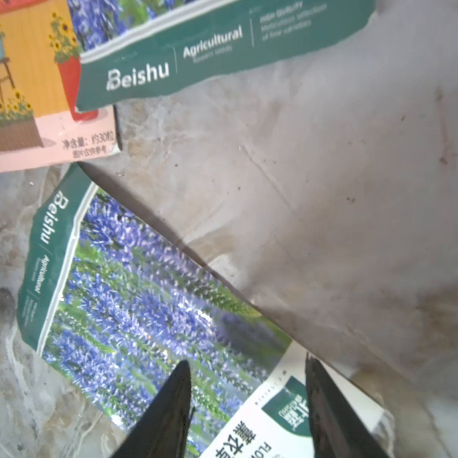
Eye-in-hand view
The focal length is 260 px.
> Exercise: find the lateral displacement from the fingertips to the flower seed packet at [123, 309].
Looks like 6.3 centimeters left.
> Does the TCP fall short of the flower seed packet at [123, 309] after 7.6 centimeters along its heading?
No.
